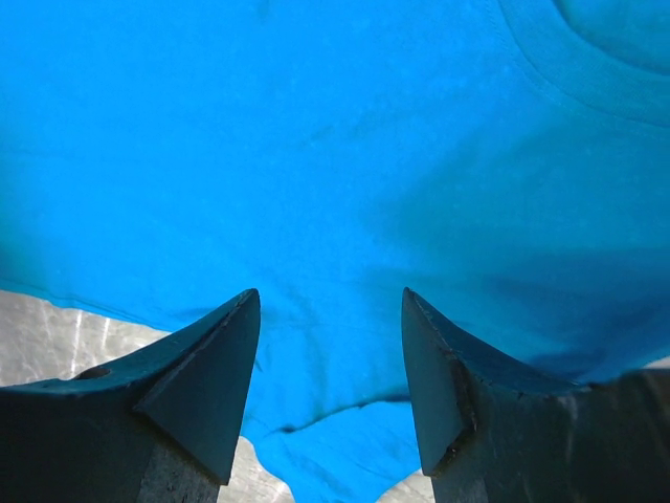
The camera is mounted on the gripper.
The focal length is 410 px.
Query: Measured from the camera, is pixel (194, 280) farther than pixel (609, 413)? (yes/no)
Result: yes
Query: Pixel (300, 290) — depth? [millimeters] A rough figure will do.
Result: 221 mm
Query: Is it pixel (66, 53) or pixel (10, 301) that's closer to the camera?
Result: pixel (66, 53)
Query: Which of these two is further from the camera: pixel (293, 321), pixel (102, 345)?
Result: pixel (102, 345)
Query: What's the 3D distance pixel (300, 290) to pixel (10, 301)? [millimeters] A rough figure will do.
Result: 312 mm
